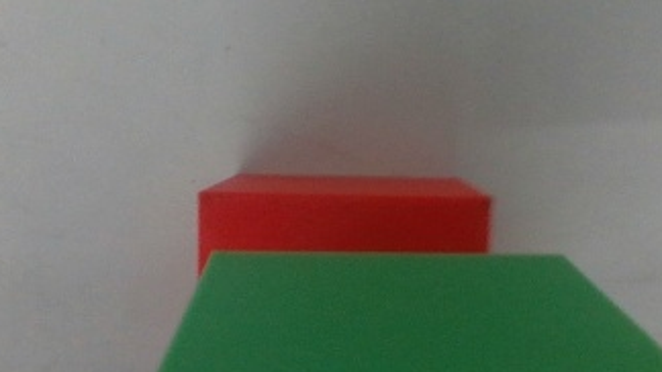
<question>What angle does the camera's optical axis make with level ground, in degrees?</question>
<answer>84</answer>
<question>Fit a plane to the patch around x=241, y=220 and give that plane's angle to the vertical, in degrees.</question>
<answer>68</answer>
